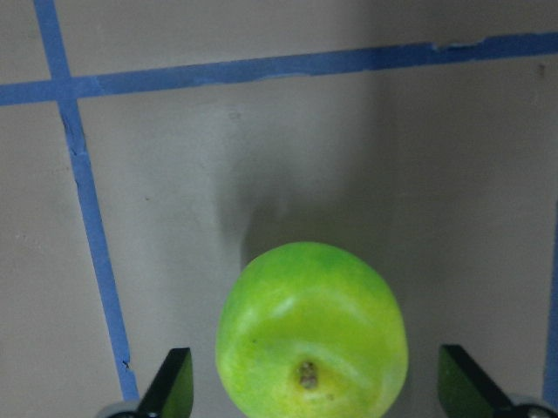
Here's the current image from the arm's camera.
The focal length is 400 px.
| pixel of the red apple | not in the image |
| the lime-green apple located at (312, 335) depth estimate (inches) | 6.0 |
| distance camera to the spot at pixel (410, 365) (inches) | 8.8 |
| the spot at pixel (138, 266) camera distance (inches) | 8.4 |
